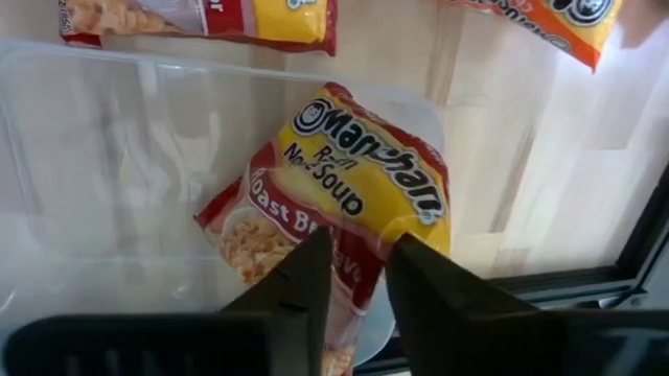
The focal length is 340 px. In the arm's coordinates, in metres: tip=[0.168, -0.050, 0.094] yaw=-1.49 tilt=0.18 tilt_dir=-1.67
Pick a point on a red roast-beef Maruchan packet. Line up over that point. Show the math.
Red roast-beef Maruchan packet: pixel (345, 198)
Going straight down, the gripper lands at: (364, 246)
Gap right in the picture: about -0.003 m
Gap up in the picture: about 0.011 m
Picture right, in the arm's axes = (cos(yaw), sin(yaw)) = (cos(-1.49), sin(-1.49)) = (0.081, -0.997)
Picture up, in the arm's axes = (-sin(yaw), cos(yaw)) = (0.997, 0.081)
Move = gap right * picture right + gap up * picture up = -0.003 * (0.081, -0.997) + 0.011 * (0.997, 0.081) = (0.011, 0.004) m
New position = tip + move = (0.168, -0.050) + (0.011, 0.004) = (0.179, -0.046) m
Length of the move = sqrt(0.011^2 + 0.004^2) = 0.012 m
Lined up before the move (within 0.02 m)? 0.012 < 0.02, so yes
